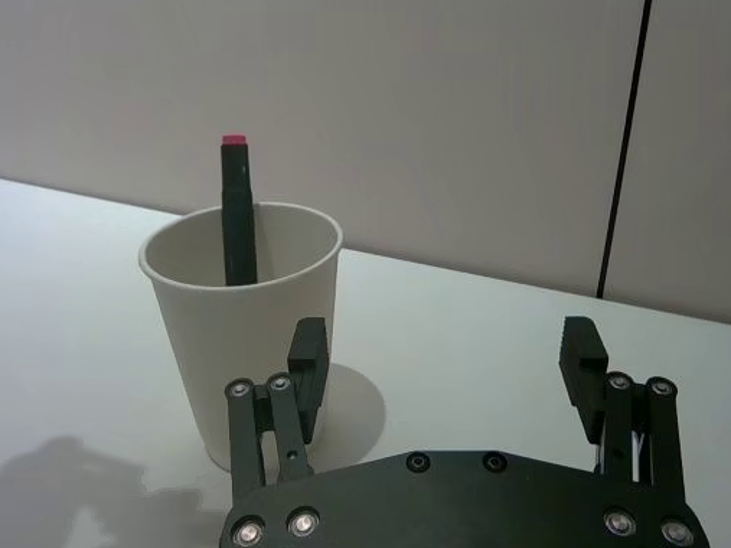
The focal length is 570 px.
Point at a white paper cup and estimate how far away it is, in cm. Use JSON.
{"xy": [228, 333], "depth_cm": 22.4}
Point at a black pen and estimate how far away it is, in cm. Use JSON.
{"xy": [238, 225], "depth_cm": 27.7}
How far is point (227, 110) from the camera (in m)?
0.495
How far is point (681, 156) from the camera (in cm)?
37.3
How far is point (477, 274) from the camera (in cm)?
46.8
